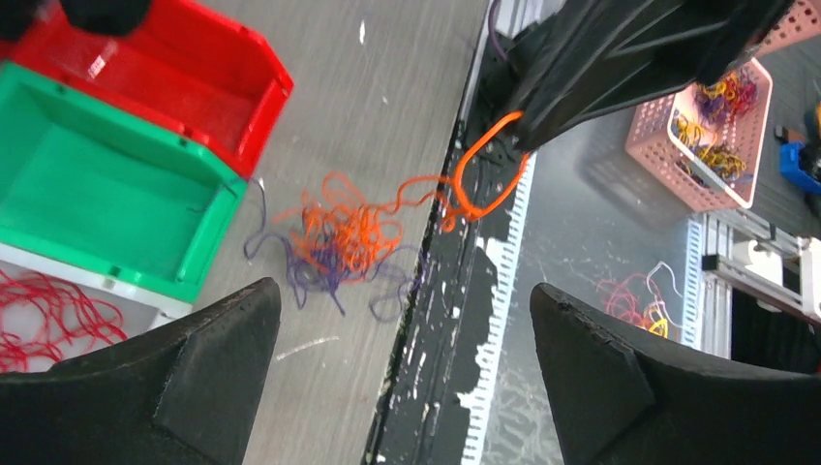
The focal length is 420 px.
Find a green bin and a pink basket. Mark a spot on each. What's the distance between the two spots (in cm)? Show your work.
Green bin: pixel (121, 196), depth ~ 37.9 cm
Pink basket: pixel (656, 149), depth ~ 63.8 cm
Difference across the image ~ 65.1 cm
Depth difference = 63.8 - 37.9 = 25.9 cm
Distance = sqrt(difference across the image**2 + depth difference**2) = sqrt(65.1**2 + 25.9**2) = 70.1 cm
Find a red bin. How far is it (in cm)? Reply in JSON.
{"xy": [195, 75], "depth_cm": 42.4}
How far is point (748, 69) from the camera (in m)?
0.732
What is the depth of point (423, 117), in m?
0.534
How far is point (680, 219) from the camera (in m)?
0.709
